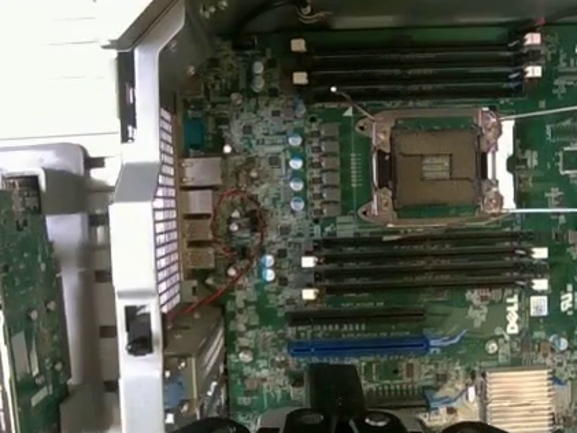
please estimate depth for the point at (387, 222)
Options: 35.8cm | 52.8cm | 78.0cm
35.8cm
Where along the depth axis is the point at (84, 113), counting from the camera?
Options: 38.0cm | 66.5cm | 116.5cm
38.0cm
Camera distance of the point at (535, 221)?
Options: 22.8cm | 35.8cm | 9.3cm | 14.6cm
35.8cm
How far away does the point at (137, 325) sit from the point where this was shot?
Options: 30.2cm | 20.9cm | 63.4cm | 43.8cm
20.9cm
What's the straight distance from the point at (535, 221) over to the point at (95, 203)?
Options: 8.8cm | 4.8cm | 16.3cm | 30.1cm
30.1cm
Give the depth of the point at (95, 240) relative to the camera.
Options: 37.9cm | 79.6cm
37.9cm
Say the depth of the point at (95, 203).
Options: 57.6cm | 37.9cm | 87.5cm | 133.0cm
37.9cm
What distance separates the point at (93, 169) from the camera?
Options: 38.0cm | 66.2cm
38.0cm
